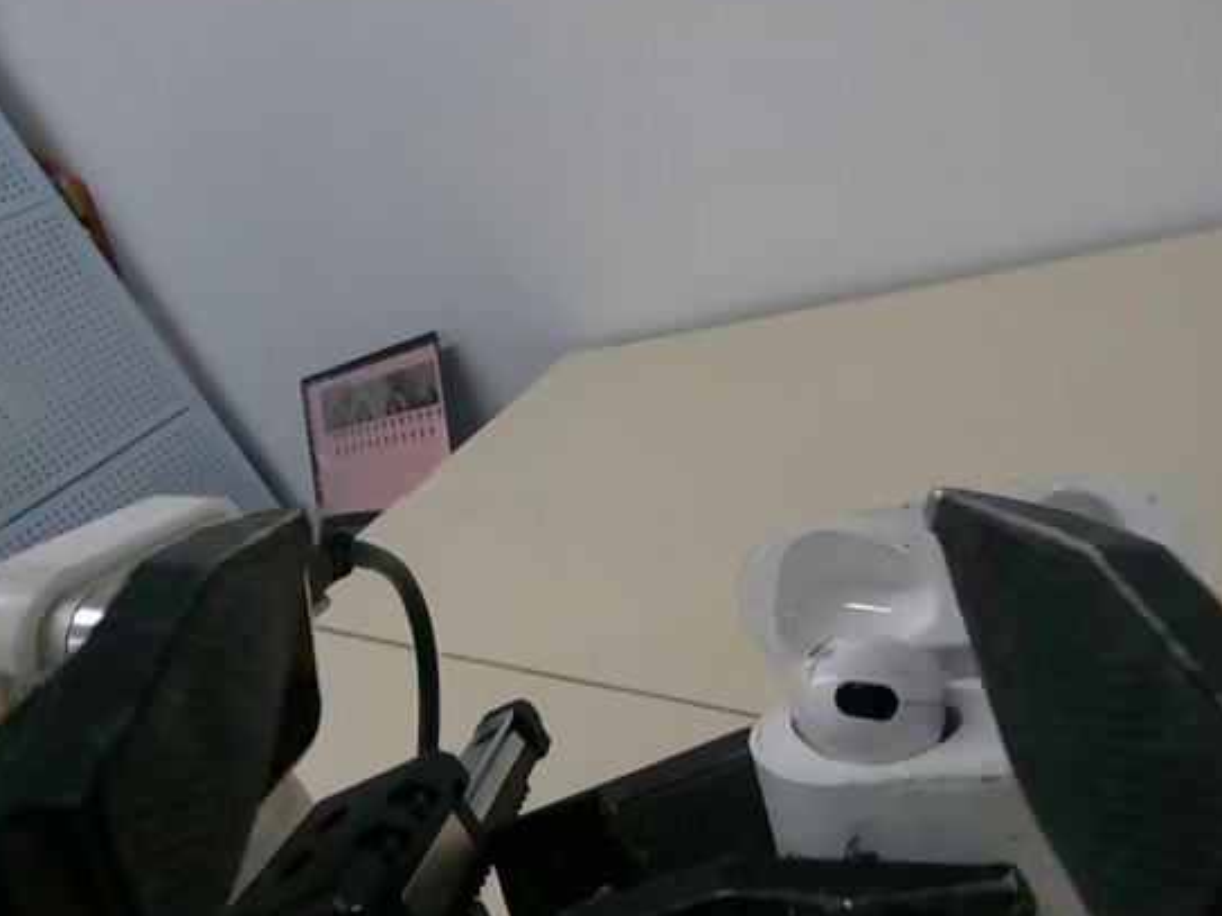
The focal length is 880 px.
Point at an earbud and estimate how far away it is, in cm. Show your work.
Pixel: (867, 696)
Edges: (791, 699), (944, 699)
Size in the image = 944 − 791 = 153 px
Actual size ≈ 1.9 cm
Distance from the camera = focal length × actual size / size in the image = 880 × 1.9 / 153 = 10.9 cm
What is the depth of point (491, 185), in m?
0.851
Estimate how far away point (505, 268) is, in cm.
90.2
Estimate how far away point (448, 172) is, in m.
0.871
